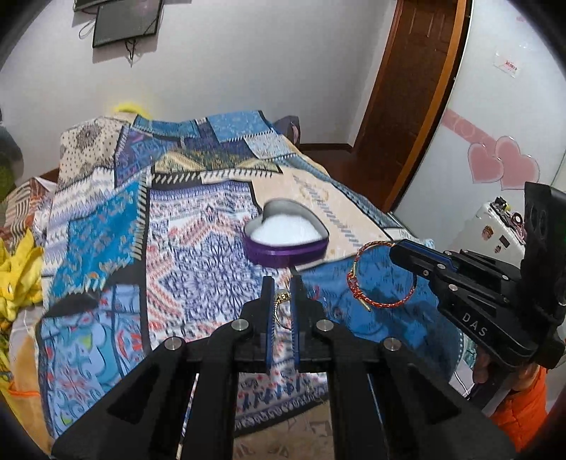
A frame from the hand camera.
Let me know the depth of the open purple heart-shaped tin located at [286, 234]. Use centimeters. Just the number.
26.9

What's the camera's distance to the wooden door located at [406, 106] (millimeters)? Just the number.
1426

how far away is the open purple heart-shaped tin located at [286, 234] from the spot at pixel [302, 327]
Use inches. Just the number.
7.5

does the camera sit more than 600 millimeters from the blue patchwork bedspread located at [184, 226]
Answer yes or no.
no

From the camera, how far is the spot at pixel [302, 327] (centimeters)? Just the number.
8.0

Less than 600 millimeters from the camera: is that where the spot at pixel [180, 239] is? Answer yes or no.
yes

